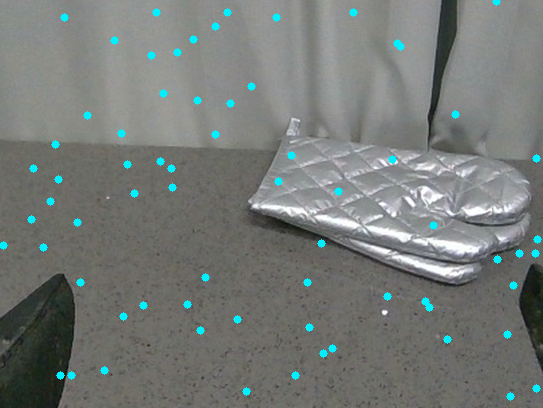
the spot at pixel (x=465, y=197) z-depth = 20.7 inches.
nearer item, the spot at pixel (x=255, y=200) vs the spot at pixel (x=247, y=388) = The spot at pixel (x=247, y=388).
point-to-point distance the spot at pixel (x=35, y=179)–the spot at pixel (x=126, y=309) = 9.1 inches.
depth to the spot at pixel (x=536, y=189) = 24.5 inches.
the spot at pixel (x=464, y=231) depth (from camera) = 19.3 inches.
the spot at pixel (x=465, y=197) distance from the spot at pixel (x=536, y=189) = 5.8 inches.
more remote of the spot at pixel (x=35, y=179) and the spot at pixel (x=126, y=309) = The spot at pixel (x=35, y=179).
